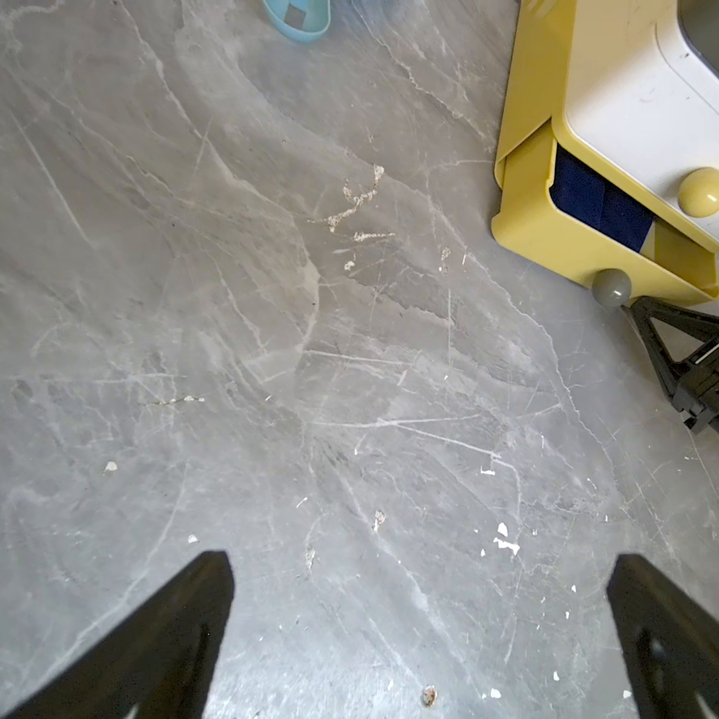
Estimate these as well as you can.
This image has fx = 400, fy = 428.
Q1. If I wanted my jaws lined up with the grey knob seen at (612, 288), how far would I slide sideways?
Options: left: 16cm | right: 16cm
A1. right: 16cm

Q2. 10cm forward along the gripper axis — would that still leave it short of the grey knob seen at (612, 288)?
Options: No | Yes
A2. Yes

